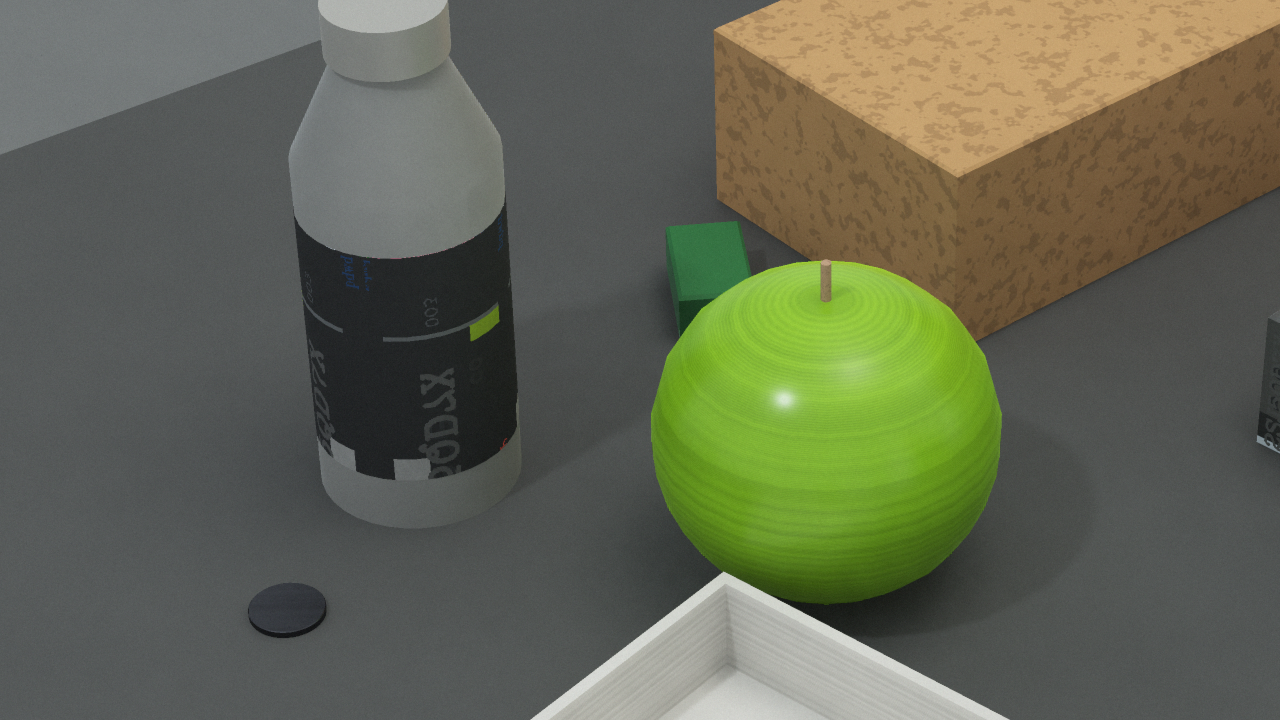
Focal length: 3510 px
- From the bottle at (405, 272), how far is the block at (703, 265)?
[A] 13 cm
[B] 21 cm
- A
- distance from camera to the block at (703, 265)?
[A] 375 cm
[B] 751 cm
[C] 187 cm
[D] 93 cm
- D
- I need the actual distance from the coin at (287, 610) to the spot at (404, 346), not the on-screen one.
[A] 71 cm
[B] 33 cm
[C] 15 cm
[D] 7 cm
- D
- How far into the scene is the spot at (752, 102), counting from the camera?
[A] 180 cm
[B] 95 cm
- B
- Taking 200 cm as the threshold, is the coin at (287, 610) beyond it from the camera?
[A] Yes
[B] No
- B
